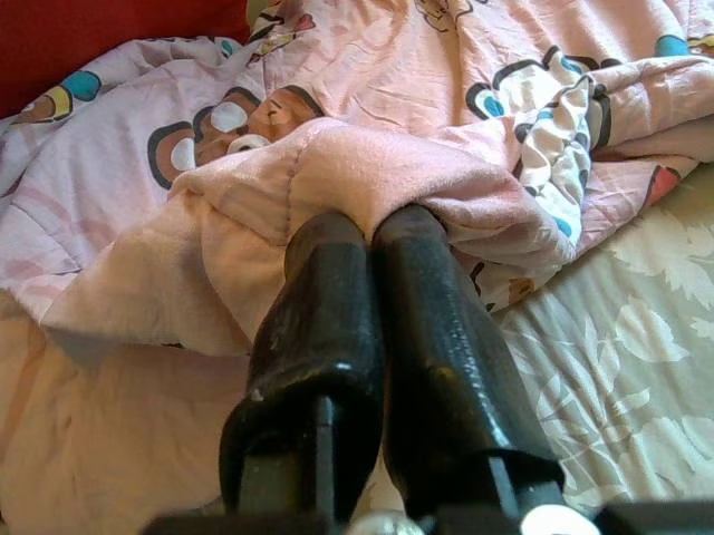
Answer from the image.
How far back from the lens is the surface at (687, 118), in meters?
The depth is 0.353 m.

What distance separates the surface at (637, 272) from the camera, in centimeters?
Close to 34.1 cm.

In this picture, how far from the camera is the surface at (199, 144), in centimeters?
Approximately 42.5 cm.

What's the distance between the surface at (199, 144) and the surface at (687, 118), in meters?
Looks like 0.425 m.

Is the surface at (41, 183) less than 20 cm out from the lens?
no

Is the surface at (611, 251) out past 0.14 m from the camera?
yes

